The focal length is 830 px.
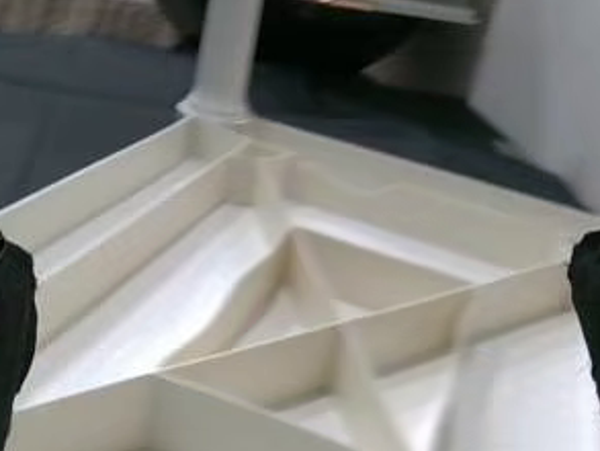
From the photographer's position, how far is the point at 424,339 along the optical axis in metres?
0.34

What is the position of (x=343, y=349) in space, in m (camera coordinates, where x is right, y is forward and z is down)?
(0.015, 0.310, 0.045)

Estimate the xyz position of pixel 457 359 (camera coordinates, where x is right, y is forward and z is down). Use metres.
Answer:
(0.064, 0.351, 0.055)

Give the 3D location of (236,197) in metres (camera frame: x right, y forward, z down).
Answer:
(-0.037, 0.476, -0.016)

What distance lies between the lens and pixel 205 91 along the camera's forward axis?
1.808 ft

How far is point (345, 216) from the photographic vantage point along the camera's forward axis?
19.21 inches

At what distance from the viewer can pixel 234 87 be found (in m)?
0.55

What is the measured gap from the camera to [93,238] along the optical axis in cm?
39.1

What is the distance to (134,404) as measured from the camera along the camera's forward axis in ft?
0.83

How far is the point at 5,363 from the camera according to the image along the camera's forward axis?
93mm

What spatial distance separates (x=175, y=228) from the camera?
41.3 centimetres

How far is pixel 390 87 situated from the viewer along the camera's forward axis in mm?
890
